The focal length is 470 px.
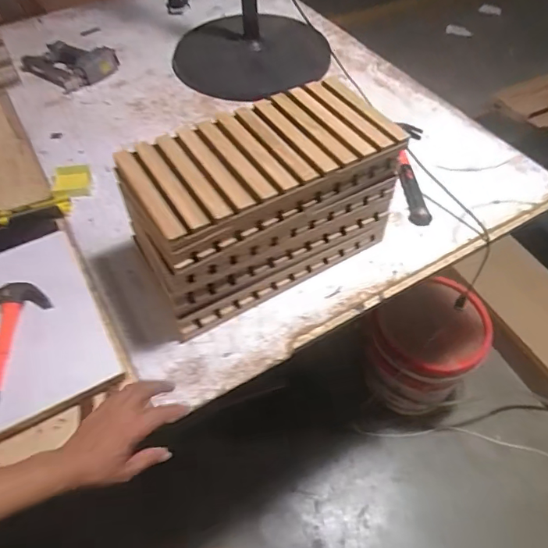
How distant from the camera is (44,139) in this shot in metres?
0.921

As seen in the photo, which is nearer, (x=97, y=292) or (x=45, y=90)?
(x=97, y=292)

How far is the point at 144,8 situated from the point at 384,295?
98.0 cm

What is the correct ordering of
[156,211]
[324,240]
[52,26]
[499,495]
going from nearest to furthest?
[156,211]
[324,240]
[52,26]
[499,495]

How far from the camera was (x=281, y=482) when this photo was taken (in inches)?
52.46

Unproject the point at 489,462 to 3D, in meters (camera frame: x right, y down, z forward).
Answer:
(0.589, 0.515, 1.292)

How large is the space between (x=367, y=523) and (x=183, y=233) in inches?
41.12

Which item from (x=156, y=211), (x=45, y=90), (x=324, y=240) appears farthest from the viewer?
(x=45, y=90)

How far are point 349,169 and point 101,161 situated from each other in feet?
1.674

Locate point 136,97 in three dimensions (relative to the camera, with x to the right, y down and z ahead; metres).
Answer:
(-0.292, -0.375, 1.002)

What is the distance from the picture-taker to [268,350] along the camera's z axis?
25.95 inches

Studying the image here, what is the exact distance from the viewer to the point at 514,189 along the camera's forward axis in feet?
2.778

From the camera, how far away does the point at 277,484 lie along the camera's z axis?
4.364 ft

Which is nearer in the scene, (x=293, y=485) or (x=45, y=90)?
(x=45, y=90)

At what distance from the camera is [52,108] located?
0.989 m

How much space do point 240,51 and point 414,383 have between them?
911mm

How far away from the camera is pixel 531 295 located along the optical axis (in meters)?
1.259

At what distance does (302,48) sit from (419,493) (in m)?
1.151

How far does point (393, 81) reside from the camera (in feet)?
3.427

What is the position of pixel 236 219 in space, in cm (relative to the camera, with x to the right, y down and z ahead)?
(-4.5, -6.5, 56.6)

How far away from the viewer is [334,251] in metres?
0.730

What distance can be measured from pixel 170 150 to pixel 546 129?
1676 mm

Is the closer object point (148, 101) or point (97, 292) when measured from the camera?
point (97, 292)
